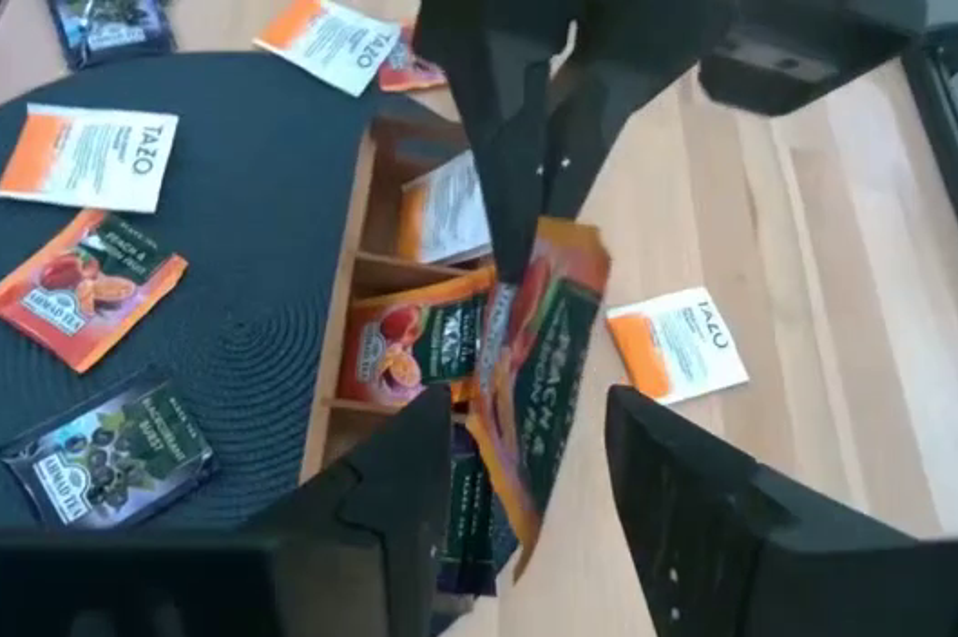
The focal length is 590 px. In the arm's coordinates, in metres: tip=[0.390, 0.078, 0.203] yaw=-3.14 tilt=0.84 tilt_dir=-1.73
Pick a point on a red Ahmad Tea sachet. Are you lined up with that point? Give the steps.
Red Ahmad Tea sachet: at (78, 292)
Going straight down, the gripper lands at: (424, 543)
Error right in the image ≈ -0.188 m
Error up in the image ≈ 0.116 m
Image right, in the arm's axes = (cos(yaw), sin(yaw)) = (cos(-3.14), sin(-3.14)) = (-1.000, -0.002)
Image up, in the arm's axes = (-sin(yaw), cos(yaw)) = (0.002, -1.000)
Move = error right × image right + error up × image up = -0.188 × (-1.000, -0.002) + 0.116 × (0.002, -1.000) = (0.188, -0.116) m
Target = tip + move = (0.390, 0.078) + (0.188, -0.116) = (0.578, -0.038) m
Length of the move = √(0.188² + (-0.116)²) = 0.221 m
Lined up (within 0.02 m)? 0.221 ≥ 0.02, so no
